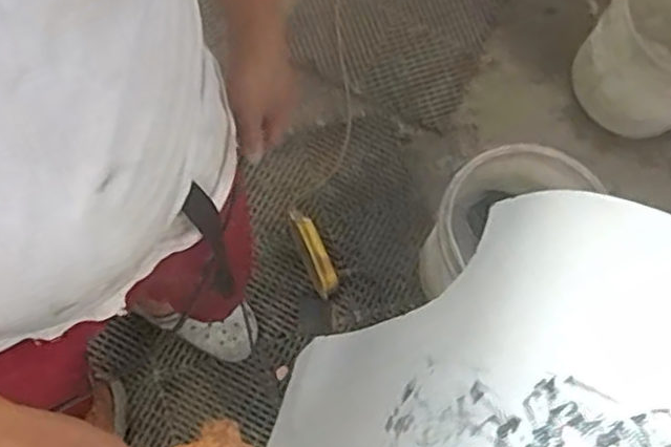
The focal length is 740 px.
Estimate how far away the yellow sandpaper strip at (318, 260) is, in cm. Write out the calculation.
Edge pixels: (297, 211), (329, 299)
True span ≈ 18.7 cm
Apparent span = sqrt((329 - 297)^2 + (299 - 211)^2) = 94 px
Distance from the camera = focal length * true span / apparent span = 740 * 18.7 / 94 = 147.2 cm
